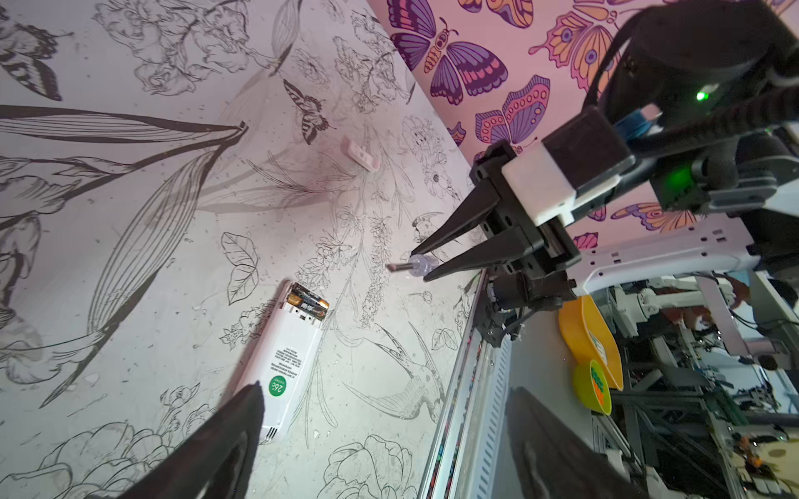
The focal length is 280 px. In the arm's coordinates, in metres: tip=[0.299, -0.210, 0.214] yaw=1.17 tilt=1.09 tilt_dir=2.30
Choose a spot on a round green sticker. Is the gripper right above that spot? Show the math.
Round green sticker: at (279, 381)
Going straight down, the gripper lands at: (225, 401)
Gap right in the image: about 0.035 m
Gap up in the image: about 0.014 m
Image right, in the arm's axes = (cos(yaw), sin(yaw)) = (cos(1.17), sin(1.17)) = (0.390, 0.921)
Image up, in the arm's axes = (-sin(yaw), cos(yaw)) = (-0.921, 0.390)
Move = gap right * image right + gap up * image up = 0.035 * (0.390, 0.921) + 0.014 * (-0.921, 0.390) = (0.001, 0.038) m
New position = tip + move = (0.299, -0.210) + (0.001, 0.038) = (0.300, -0.172) m
Length of the move = sqrt(0.001^2 + 0.038^2) = 0.038 m
Lined up (within 0.02 m)? 0.038 >= 0.02, so no
